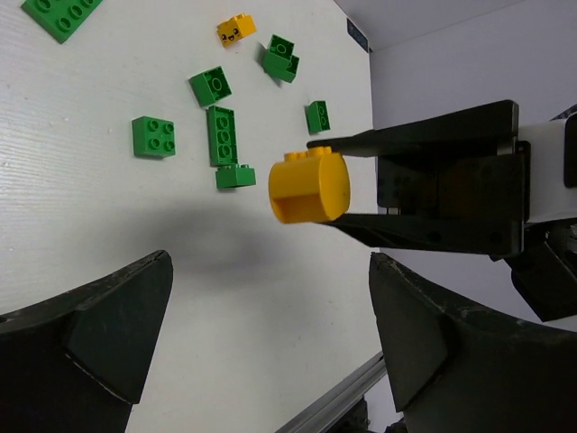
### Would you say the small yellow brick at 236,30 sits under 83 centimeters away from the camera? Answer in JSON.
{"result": true}

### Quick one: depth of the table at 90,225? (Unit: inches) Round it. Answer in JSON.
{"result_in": 11}

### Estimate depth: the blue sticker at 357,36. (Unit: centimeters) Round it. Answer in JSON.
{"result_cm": 75}

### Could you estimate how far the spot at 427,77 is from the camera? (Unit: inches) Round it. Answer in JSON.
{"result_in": 31}

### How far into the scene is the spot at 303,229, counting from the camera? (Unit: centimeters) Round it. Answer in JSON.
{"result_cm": 54}

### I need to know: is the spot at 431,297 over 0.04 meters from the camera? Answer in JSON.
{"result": true}

